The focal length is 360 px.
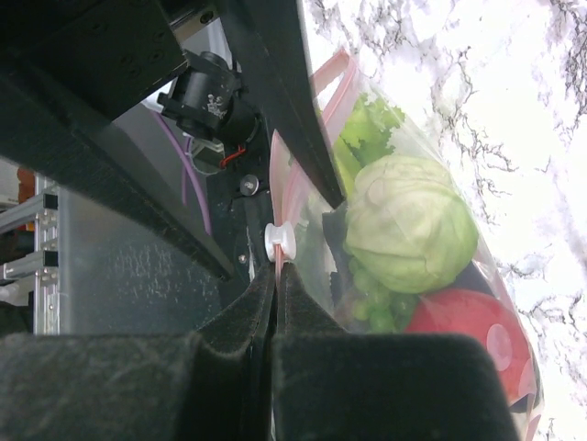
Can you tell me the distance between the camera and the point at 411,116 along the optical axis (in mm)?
411

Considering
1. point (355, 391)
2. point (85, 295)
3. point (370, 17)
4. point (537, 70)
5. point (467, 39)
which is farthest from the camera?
point (85, 295)

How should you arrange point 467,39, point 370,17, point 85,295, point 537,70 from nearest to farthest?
point 537,70 → point 467,39 → point 370,17 → point 85,295

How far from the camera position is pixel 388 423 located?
29mm

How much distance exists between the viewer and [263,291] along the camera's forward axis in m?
0.11

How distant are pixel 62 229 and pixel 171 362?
0.80 metres

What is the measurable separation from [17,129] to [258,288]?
7.3cm

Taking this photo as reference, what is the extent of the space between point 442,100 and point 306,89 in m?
0.34

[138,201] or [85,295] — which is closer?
[138,201]

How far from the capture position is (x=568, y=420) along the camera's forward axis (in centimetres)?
31.0

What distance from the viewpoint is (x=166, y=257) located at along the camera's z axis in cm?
55.8

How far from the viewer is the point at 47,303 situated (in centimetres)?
68.7

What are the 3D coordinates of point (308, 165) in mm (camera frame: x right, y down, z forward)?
(4, -20, 126)

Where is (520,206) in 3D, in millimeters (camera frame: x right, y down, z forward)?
(219, -16, 348)

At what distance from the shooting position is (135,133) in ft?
2.08

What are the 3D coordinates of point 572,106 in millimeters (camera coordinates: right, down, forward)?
(264, -111, 339)

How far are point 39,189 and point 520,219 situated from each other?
2.840 ft

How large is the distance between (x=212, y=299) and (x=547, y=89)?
0.46 meters

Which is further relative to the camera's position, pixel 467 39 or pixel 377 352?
pixel 467 39

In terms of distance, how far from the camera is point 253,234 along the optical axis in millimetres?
487

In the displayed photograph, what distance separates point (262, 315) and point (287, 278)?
3.1 cm

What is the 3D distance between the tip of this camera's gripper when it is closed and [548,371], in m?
0.31

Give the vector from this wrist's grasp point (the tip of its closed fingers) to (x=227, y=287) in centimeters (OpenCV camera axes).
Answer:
(-8.7, 6.9, 34.6)

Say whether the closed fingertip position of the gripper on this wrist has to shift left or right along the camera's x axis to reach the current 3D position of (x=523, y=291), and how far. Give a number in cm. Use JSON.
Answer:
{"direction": "right", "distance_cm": 22.2}

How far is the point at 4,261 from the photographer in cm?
76.3

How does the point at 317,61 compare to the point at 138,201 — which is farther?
the point at 317,61

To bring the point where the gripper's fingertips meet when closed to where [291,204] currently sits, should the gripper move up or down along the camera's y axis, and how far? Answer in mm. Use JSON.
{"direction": "up", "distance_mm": 28}
